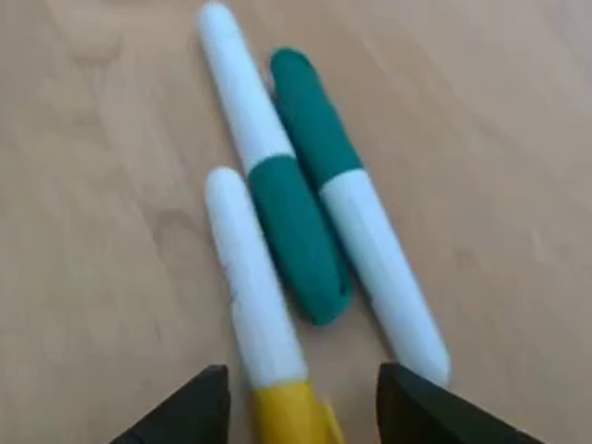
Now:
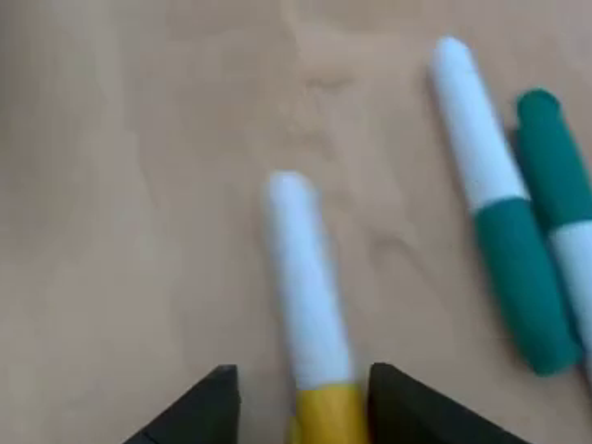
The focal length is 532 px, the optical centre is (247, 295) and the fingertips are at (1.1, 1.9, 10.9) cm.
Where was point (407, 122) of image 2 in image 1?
[180, 93]
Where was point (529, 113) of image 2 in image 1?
[281, 72]
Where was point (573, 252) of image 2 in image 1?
[342, 203]
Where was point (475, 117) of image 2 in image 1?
[243, 81]
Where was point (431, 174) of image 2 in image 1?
[209, 142]
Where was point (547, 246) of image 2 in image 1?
[318, 200]
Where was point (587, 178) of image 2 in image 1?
[343, 128]
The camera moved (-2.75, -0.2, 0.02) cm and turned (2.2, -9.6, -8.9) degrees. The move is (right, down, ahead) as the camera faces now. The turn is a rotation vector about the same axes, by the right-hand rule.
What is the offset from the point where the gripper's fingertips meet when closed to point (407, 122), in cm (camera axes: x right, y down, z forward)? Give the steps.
Same point in image 1: (180, 93)
Lens distortion: small
With the camera's turn undone = (180, 93) rotated by (-2.2, 9.6, 8.9) degrees = (299, 116)
Disparity in x = 299 - 407 = -108 px
Pixels from centre = 299 - 247 = 52 px
Depth = (focal length * move right - pixels from centre * move ahead) / disparity = (532 * (-2.75) - 52 * 0.02) / (-108) = (-1463 - 1.04) / (-108) = -1464.04 / (-108) = 13.6 cm
Right of the camera = (x - centre x) * depth / focal length = (407 - 247) * 13.6 / 532 = 4.1 cm
Down from the camera = (y - centre y) * depth / focal length = (122 - 295) * 13.6 / 532 = -4.4 cm
From the fingertips = (right, down, depth) - fingertips = (4.1, -4.4, 13.6) - (1.1, 1.9, 10.9) = (3.0, -6.3, 2.7) cm
Would the fingertips close on that exact spot? no
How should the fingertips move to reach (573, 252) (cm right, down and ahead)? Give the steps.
Same point in image 1: (342, 203)
Lens distortion: small
With the camera's turn undone = (342, 203) rotated by (-2.2, 9.6, 8.9) degrees = (449, 244)
Disparity in x = 449 - 573 = -124 px
Pixels from centre = 449 - 247 = 202 px
Depth = (focal length * move right - pixels from centre * move ahead) / disparity = (532 * (-2.75) - 202 * 0.02) / (-124) = (-1463 - 4.04) / (-124) = -1467.04 / (-124) = 11.8 cm
Right of the camera = (x - centre x) * depth / focal length = (573 - 247) * 11.8 / 532 = 7.2 cm
Down from the camera = (y - centre y) * depth / focal length = (252 - 295) * 11.8 / 532 = -1.0 cm
From the fingertips = (right, down, depth) - fingertips = (7.2, -1.0, 11.8) - (1.1, 1.9, 10.9) = (6.1, -2.9, 0.9) cm
Would the fingertips close on that exact spot? no
